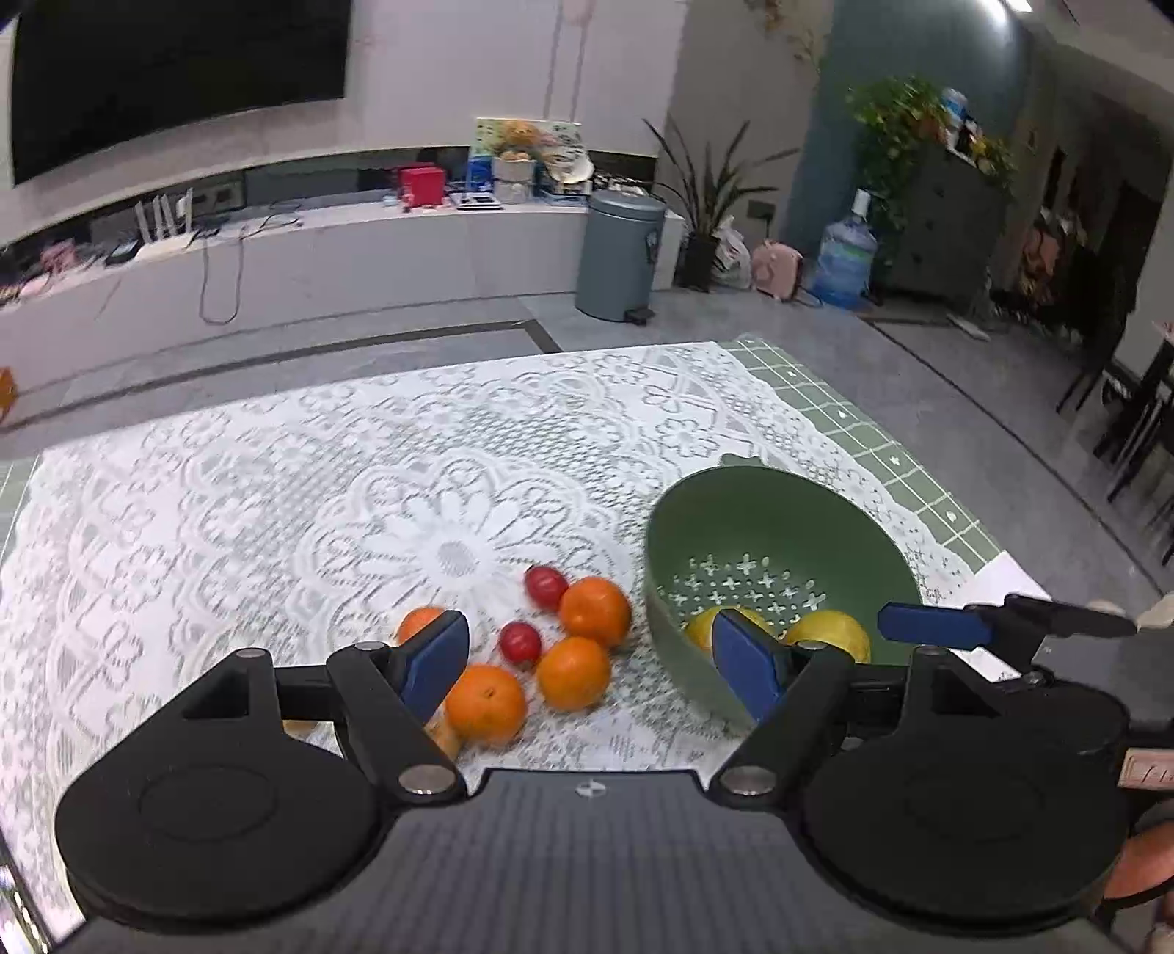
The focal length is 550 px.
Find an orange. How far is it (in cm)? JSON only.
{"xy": [572, 674], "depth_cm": 30.3}
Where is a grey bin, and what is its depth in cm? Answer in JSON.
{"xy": [621, 243], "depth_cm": 158.6}
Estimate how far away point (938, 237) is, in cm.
236.0
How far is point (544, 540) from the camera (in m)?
0.428
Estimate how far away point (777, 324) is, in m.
1.989
